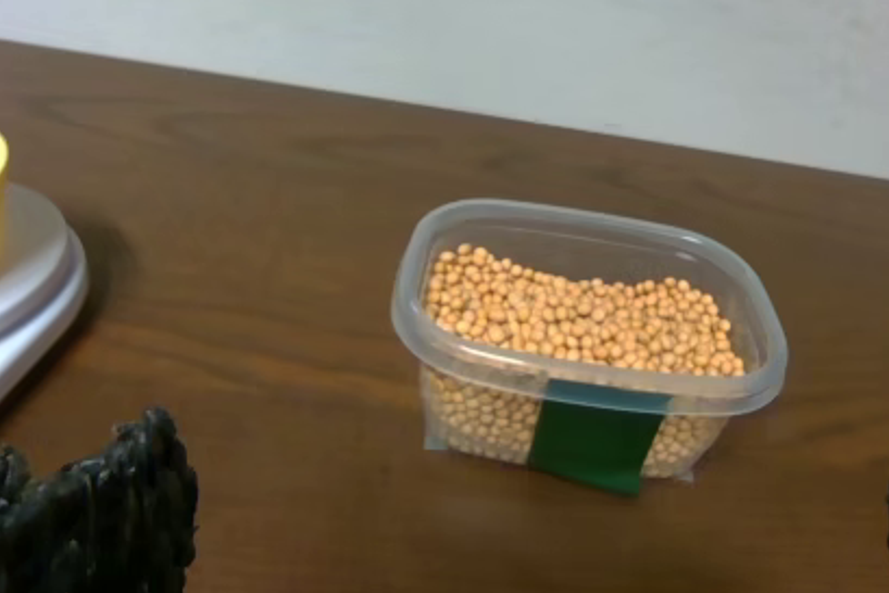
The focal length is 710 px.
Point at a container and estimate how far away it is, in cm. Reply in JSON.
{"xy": [483, 381], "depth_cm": 25.2}
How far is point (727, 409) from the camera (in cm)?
26.1
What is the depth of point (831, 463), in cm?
33.0
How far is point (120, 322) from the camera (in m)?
0.34
